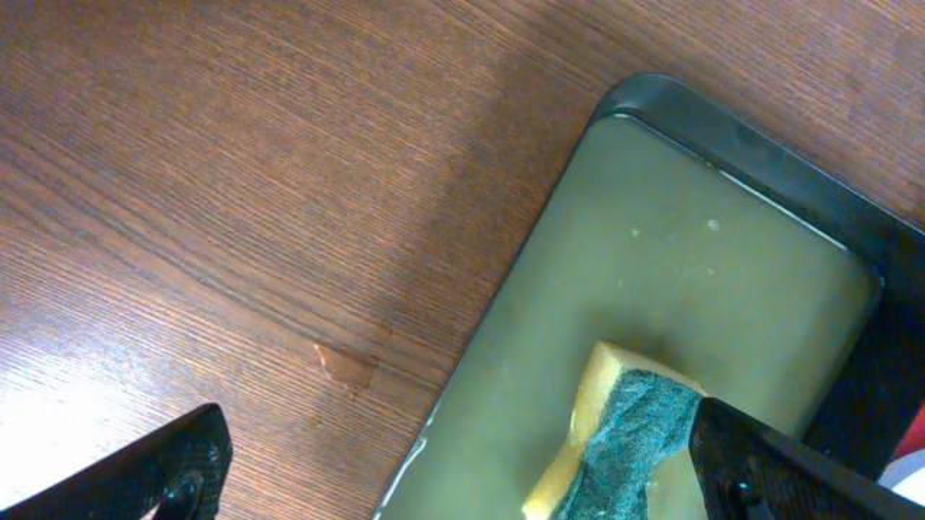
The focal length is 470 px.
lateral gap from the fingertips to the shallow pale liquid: 0.10 m to the right
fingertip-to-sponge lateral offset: 0.08 m to the right
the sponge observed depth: 0.20 m
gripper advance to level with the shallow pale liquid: 0.13 m
